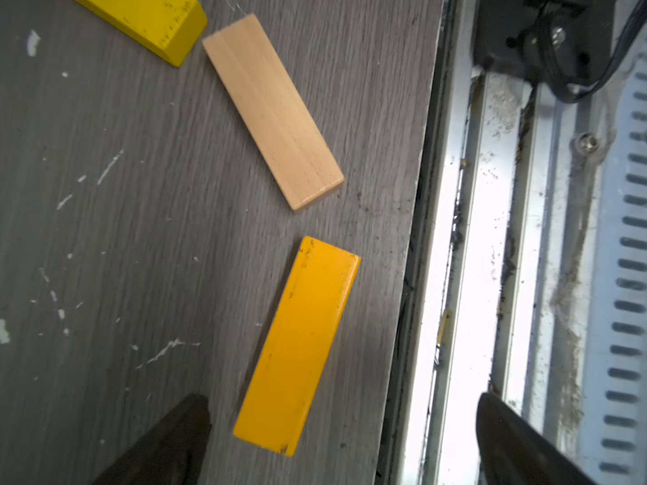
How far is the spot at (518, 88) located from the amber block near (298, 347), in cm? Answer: 17.6 centimeters
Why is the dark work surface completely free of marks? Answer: The dark surface is not free of marks, as it bears several pale scratches and specks.
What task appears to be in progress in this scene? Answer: A gripper appears to be positioned over a work surface to pick up or arrange rectangular blocks.
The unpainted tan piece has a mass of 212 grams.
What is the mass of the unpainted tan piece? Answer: 212 grams
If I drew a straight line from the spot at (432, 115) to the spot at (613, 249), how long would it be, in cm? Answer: 12.0 centimeters
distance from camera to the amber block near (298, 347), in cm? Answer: 13.9 centimeters
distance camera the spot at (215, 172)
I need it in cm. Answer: 15.9 centimeters
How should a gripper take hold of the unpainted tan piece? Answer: It should align its jaws with the two long sides of the piece and close gently near the middle.
